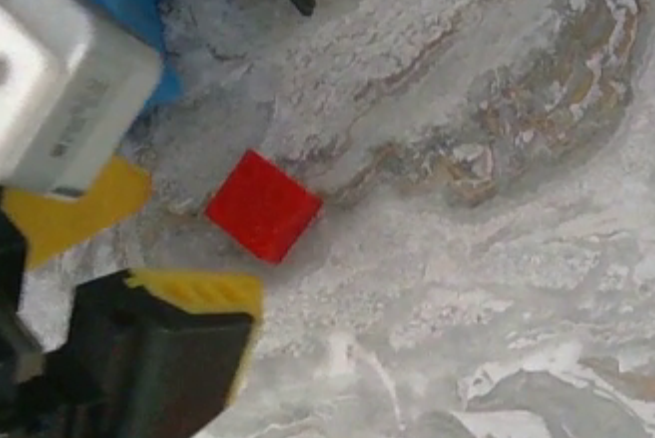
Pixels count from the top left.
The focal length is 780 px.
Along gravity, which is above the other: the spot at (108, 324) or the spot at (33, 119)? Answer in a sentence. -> The one that's higher is the spot at (33, 119).
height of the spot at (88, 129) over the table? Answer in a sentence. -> Relative to the table, the height of the spot at (88, 129) is 148 millimeters.
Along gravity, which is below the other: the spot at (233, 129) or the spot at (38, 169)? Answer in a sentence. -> The one that's lower is the spot at (233, 129).
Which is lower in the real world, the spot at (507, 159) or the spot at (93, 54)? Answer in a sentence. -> Of the spot at (507, 159) and the spot at (93, 54), the spot at (507, 159) is lower.
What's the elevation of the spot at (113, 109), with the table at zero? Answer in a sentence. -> Relative to the table, the height of the spot at (113, 109) is 145 millimeters.
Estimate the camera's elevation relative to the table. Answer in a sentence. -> The camera is 293 millimeters above the table.
